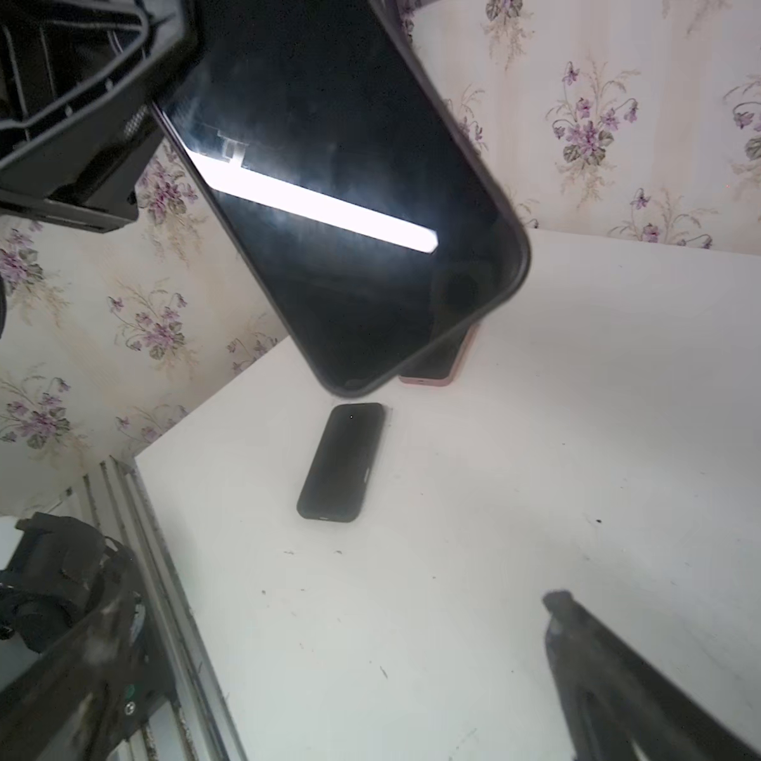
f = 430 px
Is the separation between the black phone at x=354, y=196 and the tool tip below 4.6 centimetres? nope
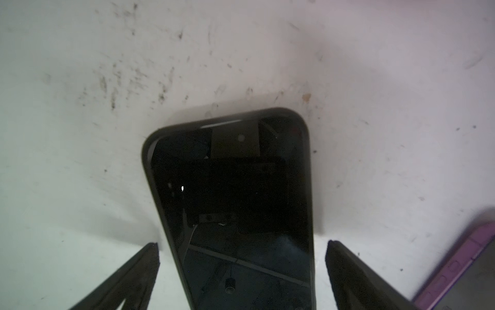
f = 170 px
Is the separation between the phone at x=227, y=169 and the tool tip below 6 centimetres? yep
